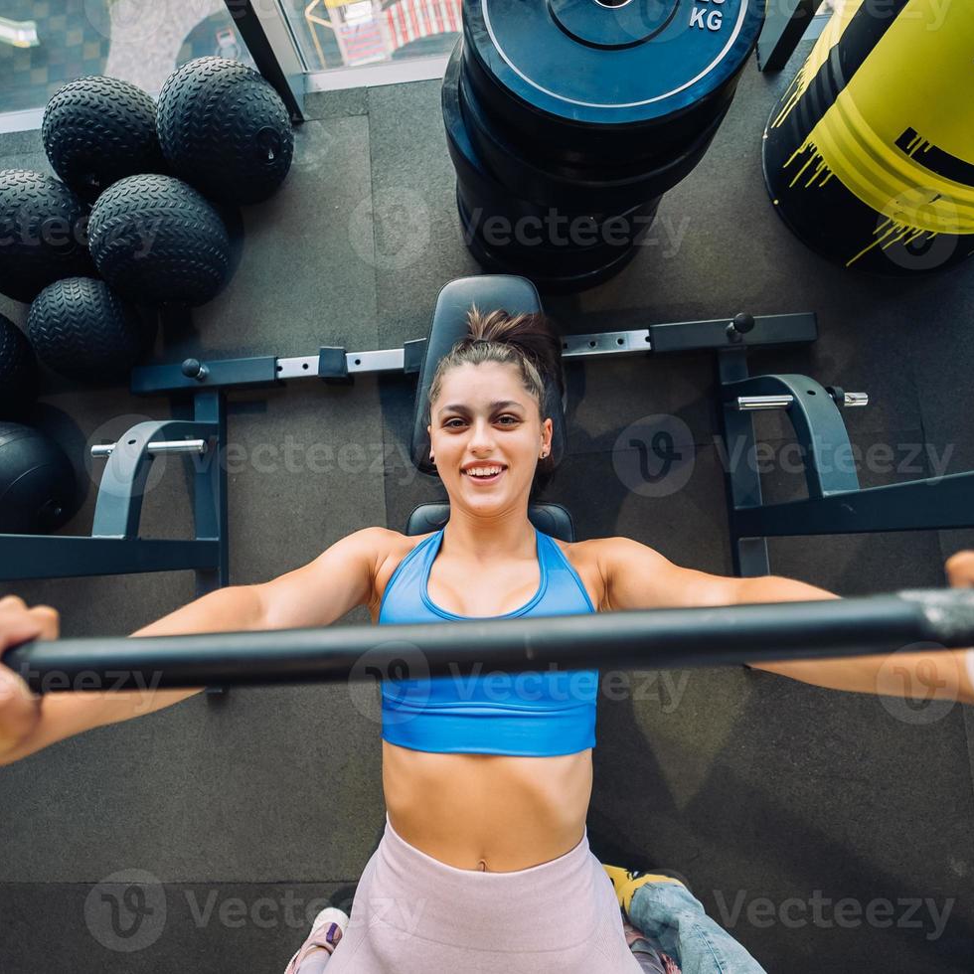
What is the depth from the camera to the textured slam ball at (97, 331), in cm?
171.1
